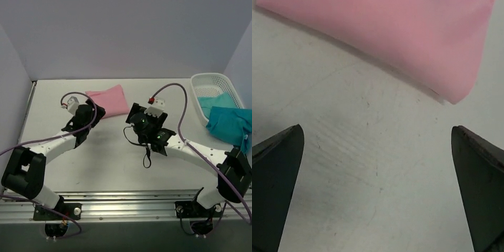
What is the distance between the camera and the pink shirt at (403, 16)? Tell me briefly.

0.205 metres from the camera.

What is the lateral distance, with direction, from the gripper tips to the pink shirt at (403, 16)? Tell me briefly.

For the pink shirt at (403, 16): 0.015 metres to the right.

